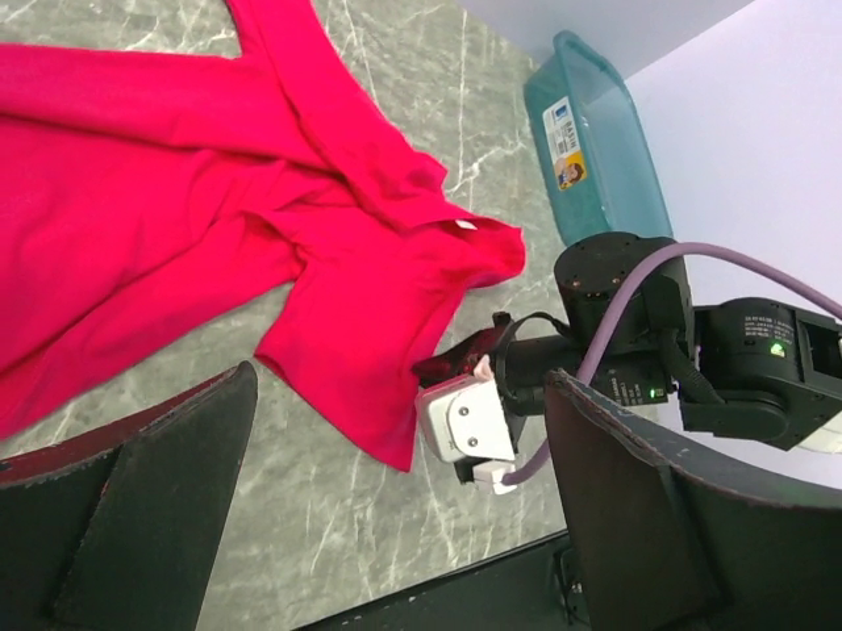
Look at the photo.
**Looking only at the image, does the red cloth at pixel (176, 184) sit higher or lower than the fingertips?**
higher

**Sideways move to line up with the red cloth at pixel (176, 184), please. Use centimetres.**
16cm to the left

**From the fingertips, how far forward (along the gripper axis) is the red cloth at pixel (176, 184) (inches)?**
approximately 8in

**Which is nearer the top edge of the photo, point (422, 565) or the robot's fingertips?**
the robot's fingertips

